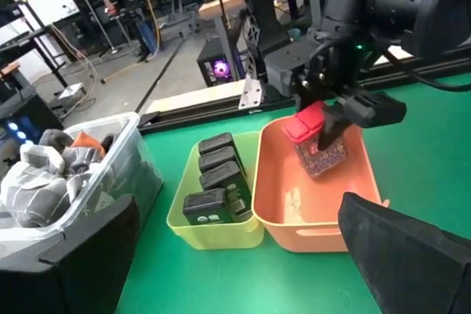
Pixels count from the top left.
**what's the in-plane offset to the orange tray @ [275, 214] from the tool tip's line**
right 3.0 inches, then down 6.0 inches

